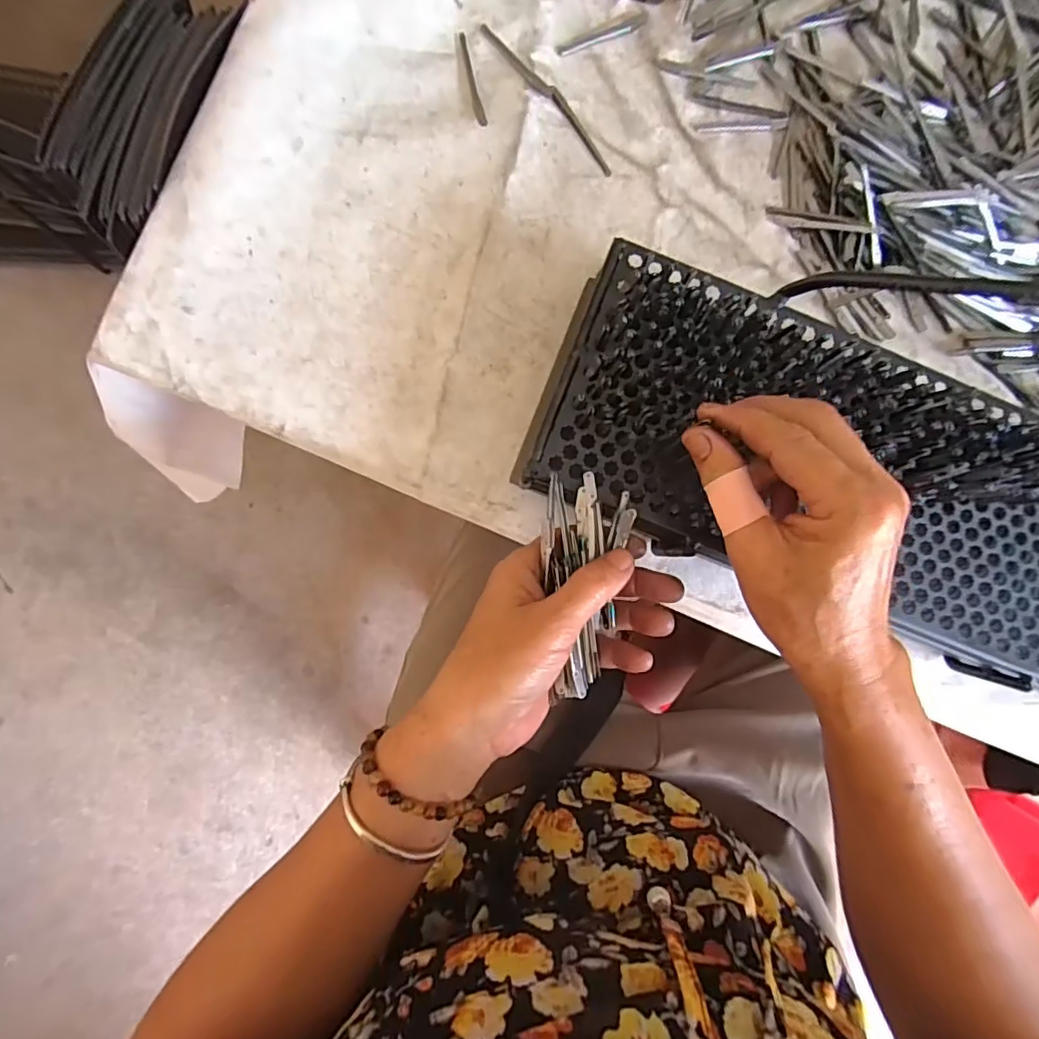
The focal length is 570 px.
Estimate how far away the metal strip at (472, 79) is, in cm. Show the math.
Opposite edges: (458, 32), (482, 127)
Physical size ≈ 6.4 cm
Size in the image = √((482 - 458)² + (127 - 32)²) = 98 px
Distance = focal length · physical size / size in the image = 570 · 6.4 / 98 = 37.2 cm
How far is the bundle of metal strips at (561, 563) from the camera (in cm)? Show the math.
Opposite edges: (593, 473), (558, 698)
Physical size ≈ 11.8 cm
Size in the image = √((593 - 558)² + (698 - 473)²) = 228 px
Distance = focal length · physical size / size in the image = 570 · 11.8 / 228 = 29.5 cm
